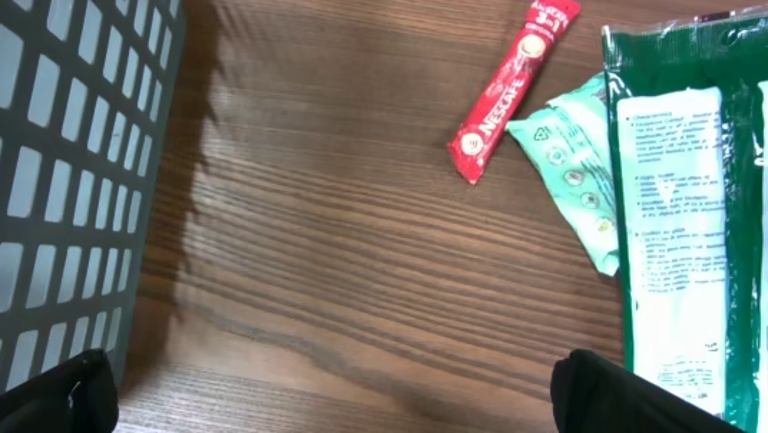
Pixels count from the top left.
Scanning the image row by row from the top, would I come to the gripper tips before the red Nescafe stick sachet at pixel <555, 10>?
No.
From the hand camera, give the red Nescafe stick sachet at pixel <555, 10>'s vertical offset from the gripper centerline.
Should be 5.4 cm up.
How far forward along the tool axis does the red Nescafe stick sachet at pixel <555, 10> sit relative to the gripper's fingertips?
Roughly 29.3 cm ahead of the tips.
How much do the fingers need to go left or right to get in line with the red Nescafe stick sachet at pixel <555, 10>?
Looks like 15.5 cm right.
